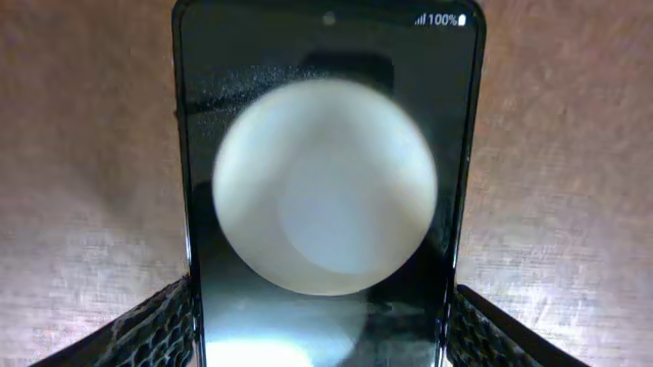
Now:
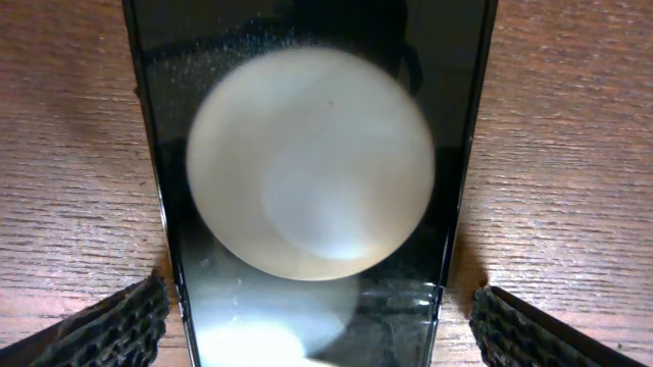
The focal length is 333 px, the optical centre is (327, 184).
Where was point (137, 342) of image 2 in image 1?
on the gripper
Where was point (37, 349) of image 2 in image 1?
on the gripper
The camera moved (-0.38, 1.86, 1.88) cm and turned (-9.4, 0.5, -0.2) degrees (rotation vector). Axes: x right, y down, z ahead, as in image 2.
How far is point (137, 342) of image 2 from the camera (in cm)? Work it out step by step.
In image 1: it moves with the camera, so can't triangulate
Estimated depth ≈ 8.1 cm
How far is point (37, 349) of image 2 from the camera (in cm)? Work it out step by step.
In image 1: it moves with the camera, so can't triangulate
Estimated depth ≈ 5.8 cm
